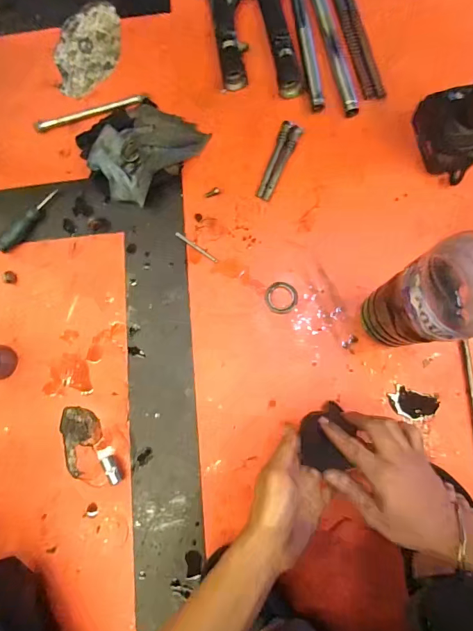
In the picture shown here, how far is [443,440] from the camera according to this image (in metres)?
0.556

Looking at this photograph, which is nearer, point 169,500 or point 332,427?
point 332,427

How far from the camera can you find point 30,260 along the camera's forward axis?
25.56 inches

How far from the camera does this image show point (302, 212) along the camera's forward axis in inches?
24.71

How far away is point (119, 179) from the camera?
593 mm

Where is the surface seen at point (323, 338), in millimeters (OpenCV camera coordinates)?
(133, 34, 594)

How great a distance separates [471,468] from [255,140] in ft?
1.972

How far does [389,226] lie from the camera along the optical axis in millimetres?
626

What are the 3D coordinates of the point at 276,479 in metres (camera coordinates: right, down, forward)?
(0.039, 0.161, 0.387)

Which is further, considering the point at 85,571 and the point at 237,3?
the point at 237,3

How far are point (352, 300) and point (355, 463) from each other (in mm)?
267

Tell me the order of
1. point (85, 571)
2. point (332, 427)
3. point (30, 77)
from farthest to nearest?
point (30, 77)
point (85, 571)
point (332, 427)

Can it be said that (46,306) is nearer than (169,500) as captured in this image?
No

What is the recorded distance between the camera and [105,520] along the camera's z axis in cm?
58.1

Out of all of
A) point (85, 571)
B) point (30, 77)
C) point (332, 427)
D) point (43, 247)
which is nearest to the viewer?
point (332, 427)

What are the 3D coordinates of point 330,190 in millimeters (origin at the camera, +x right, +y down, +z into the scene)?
(155, -205, 631)

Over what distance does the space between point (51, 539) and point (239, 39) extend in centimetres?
86.0

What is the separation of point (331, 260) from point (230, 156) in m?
0.243

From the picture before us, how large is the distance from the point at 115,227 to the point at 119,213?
0.080ft

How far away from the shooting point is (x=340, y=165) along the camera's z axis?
636 mm

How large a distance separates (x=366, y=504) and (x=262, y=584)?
13.1 centimetres

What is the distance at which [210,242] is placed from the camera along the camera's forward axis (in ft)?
2.063

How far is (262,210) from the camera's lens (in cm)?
63.0
